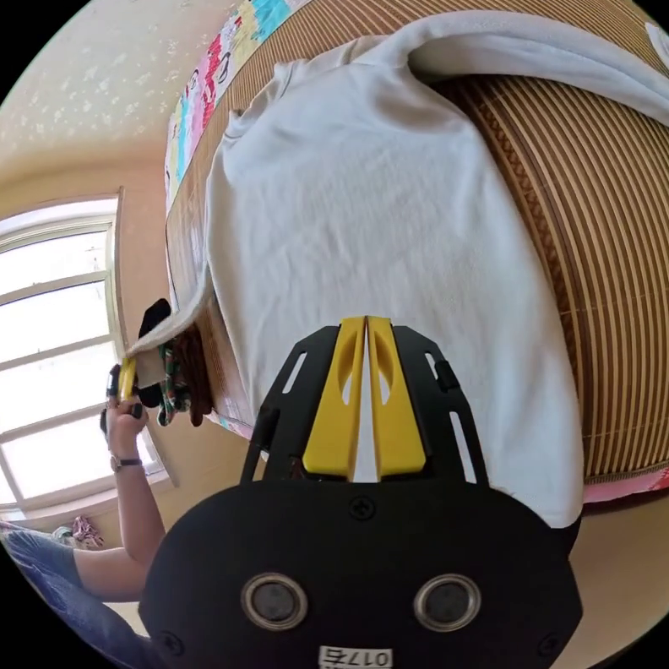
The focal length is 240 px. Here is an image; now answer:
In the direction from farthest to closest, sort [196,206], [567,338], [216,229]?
1. [196,206]
2. [216,229]
3. [567,338]

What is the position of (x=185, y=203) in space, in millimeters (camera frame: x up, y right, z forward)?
(401, -484, 607)

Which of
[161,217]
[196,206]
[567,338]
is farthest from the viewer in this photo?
[161,217]

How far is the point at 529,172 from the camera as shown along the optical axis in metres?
0.11

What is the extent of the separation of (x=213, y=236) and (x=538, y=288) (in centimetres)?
46.4

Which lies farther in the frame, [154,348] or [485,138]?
[154,348]

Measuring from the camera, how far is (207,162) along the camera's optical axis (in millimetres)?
455

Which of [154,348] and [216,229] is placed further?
[154,348]

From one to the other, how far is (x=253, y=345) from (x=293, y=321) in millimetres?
112

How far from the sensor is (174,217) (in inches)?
28.38

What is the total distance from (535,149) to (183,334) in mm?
786

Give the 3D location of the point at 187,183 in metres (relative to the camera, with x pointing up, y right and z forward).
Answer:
(0.458, -0.473, 0.578)

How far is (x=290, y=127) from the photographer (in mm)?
217

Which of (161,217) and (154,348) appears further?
(161,217)

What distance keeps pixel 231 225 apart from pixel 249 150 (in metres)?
0.12

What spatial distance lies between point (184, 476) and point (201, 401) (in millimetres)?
962

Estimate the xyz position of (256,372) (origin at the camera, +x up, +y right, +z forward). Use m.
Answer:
(-0.062, -0.127, 0.372)

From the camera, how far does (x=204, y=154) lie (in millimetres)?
465

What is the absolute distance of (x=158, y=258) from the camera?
117.6 cm

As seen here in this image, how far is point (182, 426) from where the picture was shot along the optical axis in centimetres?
118.9

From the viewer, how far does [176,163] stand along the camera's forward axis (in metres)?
0.71

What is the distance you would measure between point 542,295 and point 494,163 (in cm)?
10.2

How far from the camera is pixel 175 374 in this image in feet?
1.98
